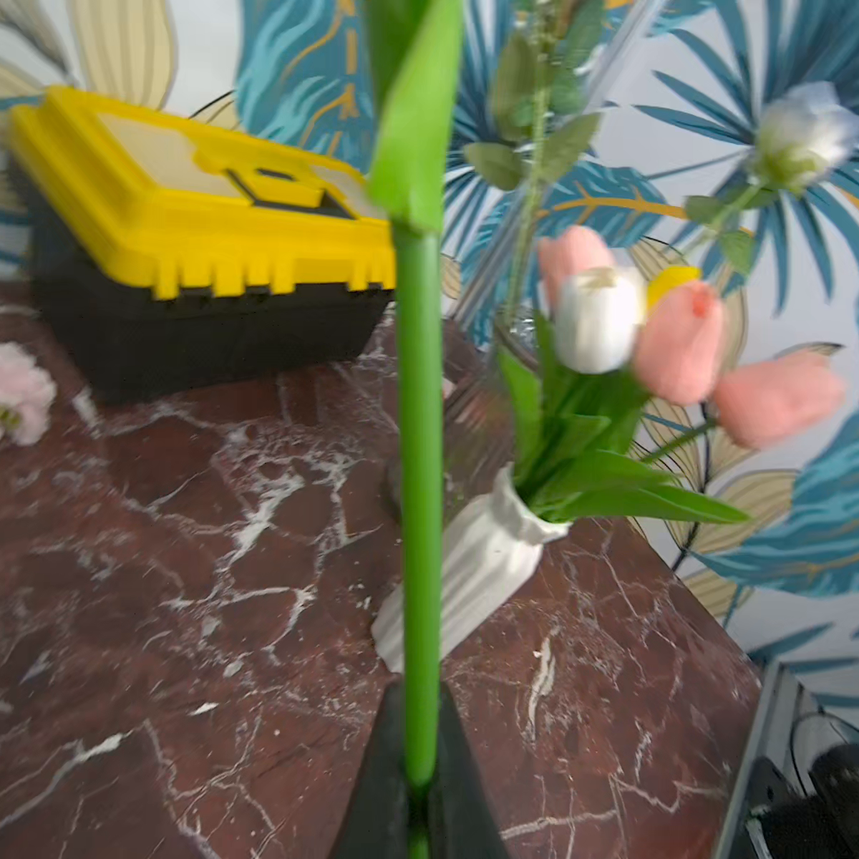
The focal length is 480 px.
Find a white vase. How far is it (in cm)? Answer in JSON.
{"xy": [496, 535], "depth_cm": 29.8}
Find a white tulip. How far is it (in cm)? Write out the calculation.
Pixel: (600, 302)
Endpoints: (555, 314), (637, 327)
Size in the image = √((637 − 555)² + (327 − 314)²) = 83 px
Actual size ≈ 3.4 cm
Depth = focal length × actual size ÷ size in the image = 480 × 3.4 ÷ 83 = 19.7 cm
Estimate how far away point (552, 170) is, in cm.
39.3
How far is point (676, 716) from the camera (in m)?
0.51
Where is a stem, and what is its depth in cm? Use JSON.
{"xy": [414, 245], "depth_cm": 5.1}
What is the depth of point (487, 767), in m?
0.36
